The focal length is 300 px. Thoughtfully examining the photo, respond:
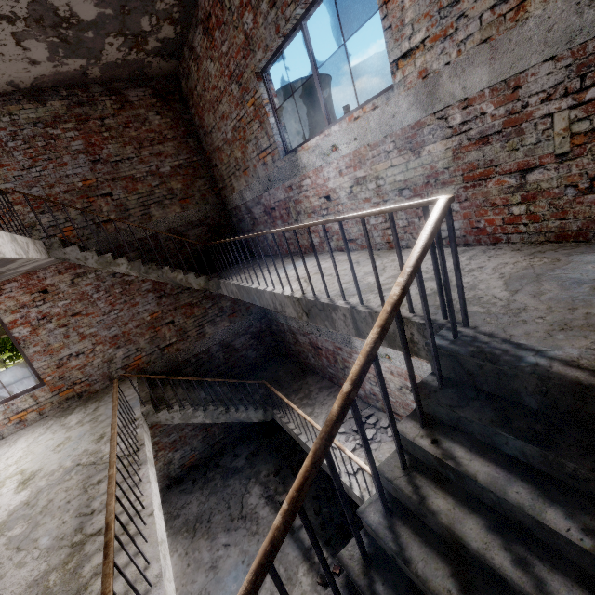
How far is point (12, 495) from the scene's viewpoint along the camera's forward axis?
4668mm

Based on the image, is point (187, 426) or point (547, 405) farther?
point (187, 426)

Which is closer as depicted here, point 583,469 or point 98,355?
point 583,469

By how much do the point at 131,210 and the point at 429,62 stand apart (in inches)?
282

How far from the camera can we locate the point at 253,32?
460 centimetres

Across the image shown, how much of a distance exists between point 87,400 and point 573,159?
30.9 feet

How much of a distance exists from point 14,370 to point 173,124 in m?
19.4

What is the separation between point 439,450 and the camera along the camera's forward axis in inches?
60.1

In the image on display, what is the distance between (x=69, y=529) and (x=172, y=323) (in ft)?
16.7

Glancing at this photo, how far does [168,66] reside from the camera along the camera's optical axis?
717 cm

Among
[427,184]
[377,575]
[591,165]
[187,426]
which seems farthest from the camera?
[187,426]

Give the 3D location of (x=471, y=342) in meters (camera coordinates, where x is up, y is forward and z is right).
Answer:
(-0.25, 1.67, 0.98)

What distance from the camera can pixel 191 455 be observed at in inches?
350

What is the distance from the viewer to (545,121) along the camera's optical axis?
91.0 inches

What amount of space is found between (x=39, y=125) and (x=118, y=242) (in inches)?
109

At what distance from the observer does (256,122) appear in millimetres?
5562

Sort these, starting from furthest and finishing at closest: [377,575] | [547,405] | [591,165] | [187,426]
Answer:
[187,426]
[591,165]
[377,575]
[547,405]

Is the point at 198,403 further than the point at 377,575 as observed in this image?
Yes

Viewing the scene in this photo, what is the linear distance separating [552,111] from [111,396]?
8744 mm

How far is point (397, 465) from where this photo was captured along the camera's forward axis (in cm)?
168

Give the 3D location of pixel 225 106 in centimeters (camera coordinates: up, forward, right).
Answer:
(401, 625, -151)

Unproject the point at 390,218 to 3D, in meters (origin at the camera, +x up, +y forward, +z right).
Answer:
(0.54, 2.01, 0.62)

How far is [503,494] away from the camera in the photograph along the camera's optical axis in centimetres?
125
